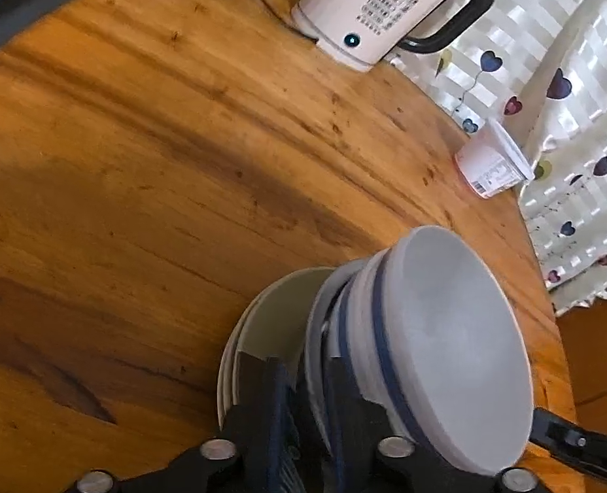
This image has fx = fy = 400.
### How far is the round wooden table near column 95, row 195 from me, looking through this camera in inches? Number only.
7.6

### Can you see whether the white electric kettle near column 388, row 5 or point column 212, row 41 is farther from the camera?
white electric kettle near column 388, row 5

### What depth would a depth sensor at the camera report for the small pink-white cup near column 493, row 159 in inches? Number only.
20.9

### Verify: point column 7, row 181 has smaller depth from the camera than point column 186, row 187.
yes

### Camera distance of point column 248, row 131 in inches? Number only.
11.7

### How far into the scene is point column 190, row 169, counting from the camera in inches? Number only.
9.5

